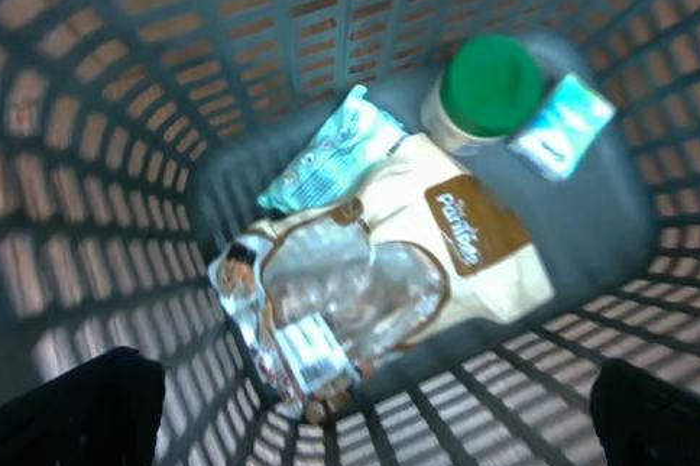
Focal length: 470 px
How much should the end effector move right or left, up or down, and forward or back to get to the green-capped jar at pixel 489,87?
right 3.2 inches, up 0.3 inches and forward 10.1 inches
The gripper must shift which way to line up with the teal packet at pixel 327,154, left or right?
left
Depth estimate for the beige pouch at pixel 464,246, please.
12.9 inches
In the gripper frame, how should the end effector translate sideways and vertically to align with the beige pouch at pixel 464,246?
right 2.6 inches and down 3.7 inches
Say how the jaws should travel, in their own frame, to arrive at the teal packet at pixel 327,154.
left 1.3 inches, down 1.7 inches and forward 10.5 inches
